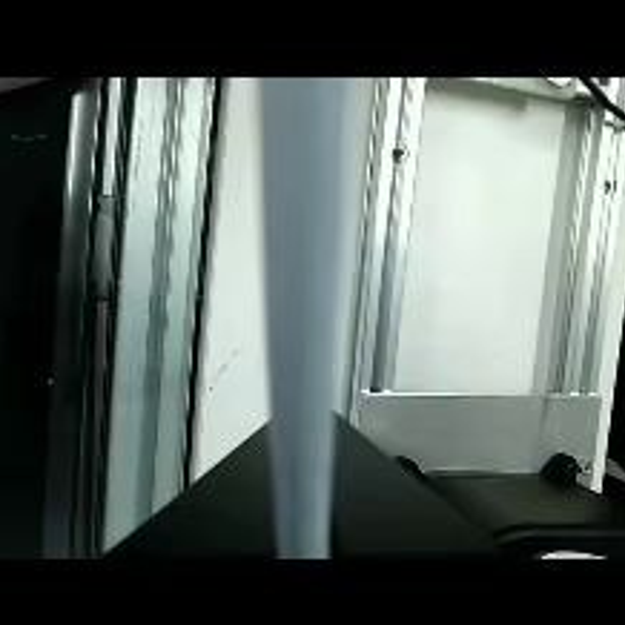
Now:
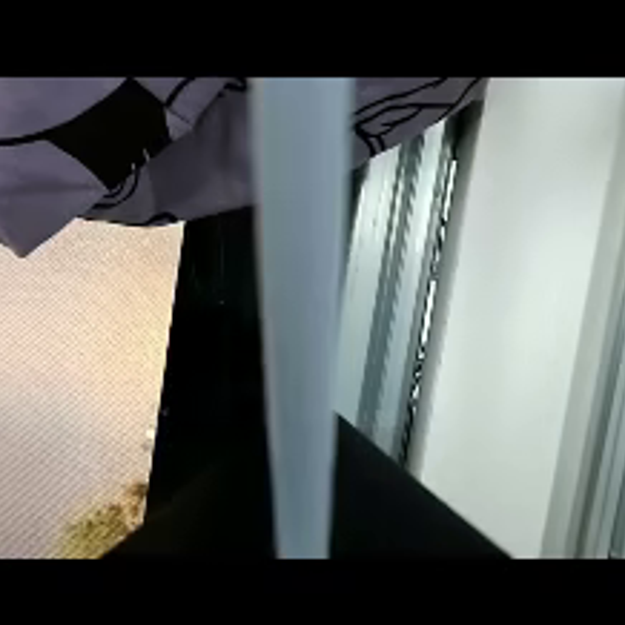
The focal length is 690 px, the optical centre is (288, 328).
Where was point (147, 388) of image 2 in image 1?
out of view
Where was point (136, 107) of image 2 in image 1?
out of view
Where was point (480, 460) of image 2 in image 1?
[263, 309]
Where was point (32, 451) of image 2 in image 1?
out of view
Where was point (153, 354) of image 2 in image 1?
out of view
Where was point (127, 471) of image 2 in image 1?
out of view
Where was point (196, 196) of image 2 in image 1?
out of view
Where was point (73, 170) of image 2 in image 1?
out of view
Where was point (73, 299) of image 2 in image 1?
out of view
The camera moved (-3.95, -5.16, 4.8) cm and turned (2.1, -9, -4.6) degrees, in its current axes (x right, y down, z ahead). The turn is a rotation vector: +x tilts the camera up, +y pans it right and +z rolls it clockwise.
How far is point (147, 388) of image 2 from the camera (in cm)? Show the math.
Same point in image 1: out of view, so can't triangulate
Depth: about 27.0 cm
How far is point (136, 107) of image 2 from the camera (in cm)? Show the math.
Same point in image 1: out of view, so can't triangulate
Depth: about 19.7 cm
